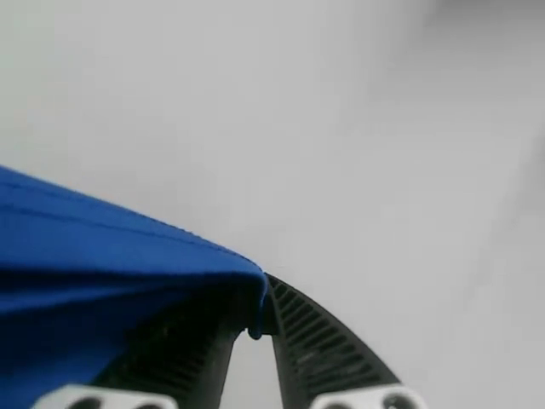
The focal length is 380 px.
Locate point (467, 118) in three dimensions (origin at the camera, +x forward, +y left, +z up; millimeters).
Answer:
(479, -231, 108)

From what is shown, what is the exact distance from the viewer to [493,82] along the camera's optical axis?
18.76 inches

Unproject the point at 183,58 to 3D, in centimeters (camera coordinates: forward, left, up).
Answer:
(40.3, 10.2, 15.3)

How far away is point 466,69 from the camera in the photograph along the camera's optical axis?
1.618 feet

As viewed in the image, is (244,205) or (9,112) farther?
(244,205)

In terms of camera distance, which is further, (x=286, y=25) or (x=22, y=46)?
(x=286, y=25)

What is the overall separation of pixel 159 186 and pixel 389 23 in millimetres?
360

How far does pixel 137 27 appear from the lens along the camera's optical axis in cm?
37.6

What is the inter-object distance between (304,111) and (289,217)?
0.137 m

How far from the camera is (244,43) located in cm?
42.8

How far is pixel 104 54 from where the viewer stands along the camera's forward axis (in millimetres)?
369

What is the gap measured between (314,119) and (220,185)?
0.148 meters

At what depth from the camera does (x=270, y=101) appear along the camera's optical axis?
460mm

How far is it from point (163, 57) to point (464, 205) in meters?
0.377

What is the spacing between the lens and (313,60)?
47.3 cm

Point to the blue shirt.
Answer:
(102, 273)

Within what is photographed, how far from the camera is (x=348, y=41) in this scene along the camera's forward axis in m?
0.488
